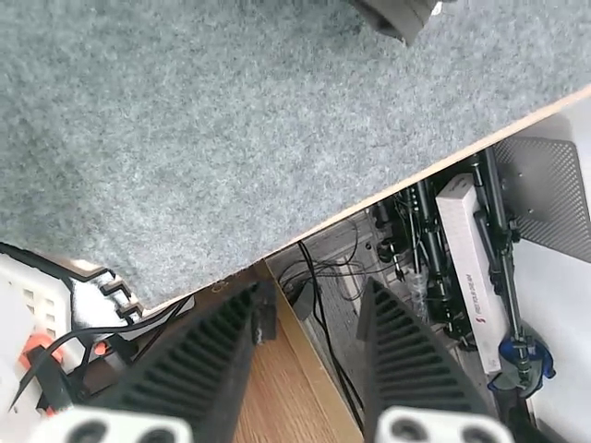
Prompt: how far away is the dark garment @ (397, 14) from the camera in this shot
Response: about 8.1 inches

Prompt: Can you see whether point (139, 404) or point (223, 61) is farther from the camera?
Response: point (223, 61)

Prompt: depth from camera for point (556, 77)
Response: about 11.9 inches

